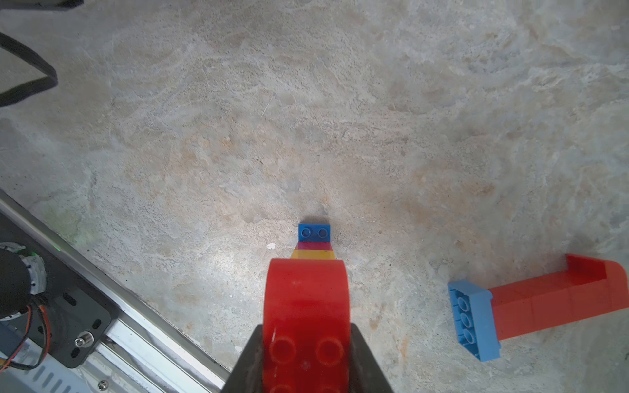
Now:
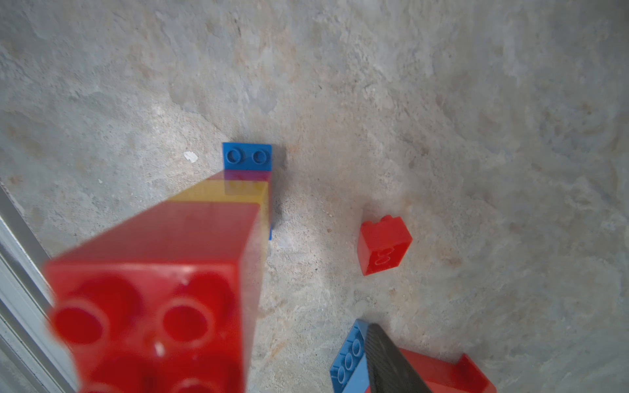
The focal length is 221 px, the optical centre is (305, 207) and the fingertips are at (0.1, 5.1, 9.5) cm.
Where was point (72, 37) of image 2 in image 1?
[188, 227]
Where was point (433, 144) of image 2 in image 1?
[407, 131]
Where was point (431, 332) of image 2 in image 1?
[519, 254]
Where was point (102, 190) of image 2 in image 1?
[234, 301]
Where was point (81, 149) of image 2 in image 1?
[214, 283]
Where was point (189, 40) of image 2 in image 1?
[240, 186]
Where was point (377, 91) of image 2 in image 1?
[351, 132]
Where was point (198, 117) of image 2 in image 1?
[264, 221]
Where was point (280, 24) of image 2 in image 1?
[279, 143]
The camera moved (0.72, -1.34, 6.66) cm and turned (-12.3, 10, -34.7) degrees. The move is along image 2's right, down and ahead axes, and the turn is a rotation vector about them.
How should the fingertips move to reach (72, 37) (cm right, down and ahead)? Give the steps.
Same point in image 1: (188, 227)
Lens distortion: small
With the camera's turn undone = (188, 227) rotated by (12.3, -10, 34.7) degrees = (156, 87)
Parallax in x = 156 - 72 = 84 px
Pixels from centre = 156 - 305 = -149 px
Depth = (focal length * move right - pixels from centre * move ahead) / parallax = (221 * 0.72 - (-149) * 6.66) / 84 = (159.12 - (-992.34)) / 84 = 1151.46 / 84 = 13.7 cm
Right of the camera ≈ -14.4 cm
Down from the camera ≈ -9.9 cm
Offset = (right, down, depth) - fingertips = (-14.4, -9.9, 13.7) - (0.1, 5.1, 9.5) = (-14.5, -15.0, 4.2) cm
Would the fingertips close on that exact spot? no
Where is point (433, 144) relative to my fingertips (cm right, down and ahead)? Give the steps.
Same point in image 1: (407, 131)
Lens distortion: small, but non-square pixels can throw off triangulation
Depth ≈ 17.5 cm
Right of the camera ≈ 10.2 cm
Down from the camera ≈ -4.7 cm
Offset = (right, down, depth) - fingertips = (10.2, -4.7, 17.5) - (0.1, 5.1, 9.5) = (10.1, -9.8, 8.0) cm
Would the fingertips close on that exact spot? no
